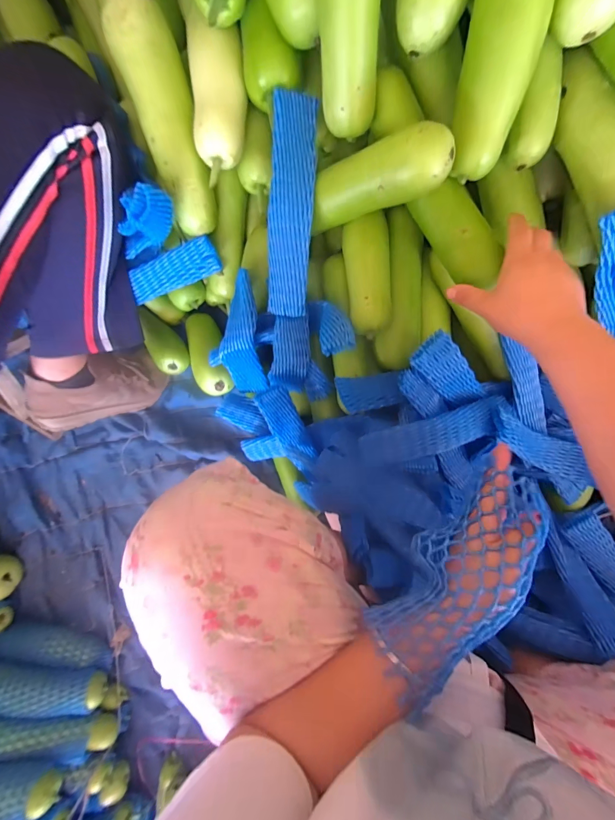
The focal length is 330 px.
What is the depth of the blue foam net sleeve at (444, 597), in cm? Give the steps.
Endpoints: (537, 489), (388, 658)
Actual span ~ 18.8 cm
Apparent span = sqrt((537 - 388)**2 + (658 - 489)**2) = 225 px
Depth = focal length * actual span / apparent span = 330 * 18.8 / 225 = 27.6 cm
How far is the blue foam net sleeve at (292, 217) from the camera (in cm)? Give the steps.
Endpoints: (297, 92), (287, 317)
Actual span ~ 27.3 cm
Apparent span = sqrt((297 - 287)**2 + (317 - 92)**2) = 225 px
Depth = focal length * actual span / apparent span = 330 * 27.3 / 225 = 40.0 cm
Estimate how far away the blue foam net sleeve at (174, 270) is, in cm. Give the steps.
Endpoints: (131, 288), (216, 250)
Actual span ~ 13.6 cm
Apparent span = sqrt((216 - 131)**2 + (288 - 250)**2) = 93 px
Depth = focal length * actual span / apparent span = 330 * 13.6 / 93 = 48.3 cm
